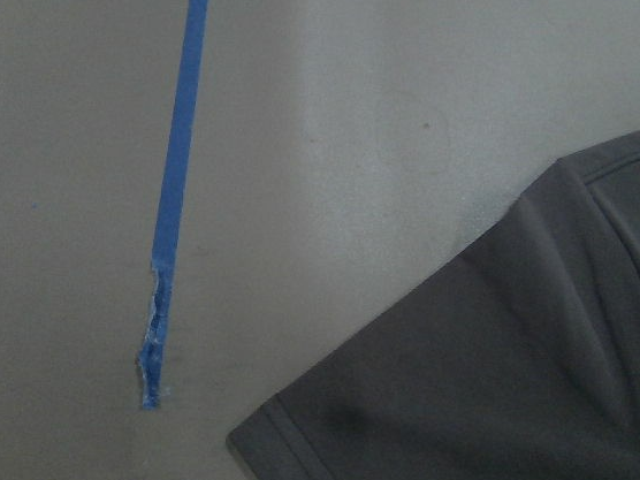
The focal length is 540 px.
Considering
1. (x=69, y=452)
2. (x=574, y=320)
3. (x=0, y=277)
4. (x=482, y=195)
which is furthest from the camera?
(x=482, y=195)

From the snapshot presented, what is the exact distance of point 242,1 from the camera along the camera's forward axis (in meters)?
0.291

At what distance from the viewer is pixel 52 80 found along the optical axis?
256mm

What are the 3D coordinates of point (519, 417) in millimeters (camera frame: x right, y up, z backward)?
(83, -74, -221)

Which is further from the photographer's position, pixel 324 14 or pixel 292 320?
pixel 324 14

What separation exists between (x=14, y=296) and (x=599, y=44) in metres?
0.335

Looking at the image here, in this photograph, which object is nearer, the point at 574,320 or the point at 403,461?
the point at 403,461

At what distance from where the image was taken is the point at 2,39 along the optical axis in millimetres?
262

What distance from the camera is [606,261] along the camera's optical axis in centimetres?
25.7

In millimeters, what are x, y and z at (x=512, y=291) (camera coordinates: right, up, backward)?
(88, -24, -243)

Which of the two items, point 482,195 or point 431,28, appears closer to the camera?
point 482,195

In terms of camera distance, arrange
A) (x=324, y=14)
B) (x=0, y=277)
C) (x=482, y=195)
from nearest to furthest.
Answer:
(x=0, y=277) → (x=482, y=195) → (x=324, y=14)

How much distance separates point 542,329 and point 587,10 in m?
0.212

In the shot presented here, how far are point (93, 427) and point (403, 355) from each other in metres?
0.123

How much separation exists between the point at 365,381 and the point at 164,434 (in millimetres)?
80

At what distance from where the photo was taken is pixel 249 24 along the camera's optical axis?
286mm

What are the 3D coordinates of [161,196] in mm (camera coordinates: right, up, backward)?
(-70, 19, -240)

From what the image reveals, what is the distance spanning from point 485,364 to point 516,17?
20.9 centimetres

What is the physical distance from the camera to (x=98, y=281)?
22.1 cm

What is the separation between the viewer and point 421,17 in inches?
11.99

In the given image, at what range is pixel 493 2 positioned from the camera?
317 mm

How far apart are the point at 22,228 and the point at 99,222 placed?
3.1 cm

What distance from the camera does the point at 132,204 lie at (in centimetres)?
23.6
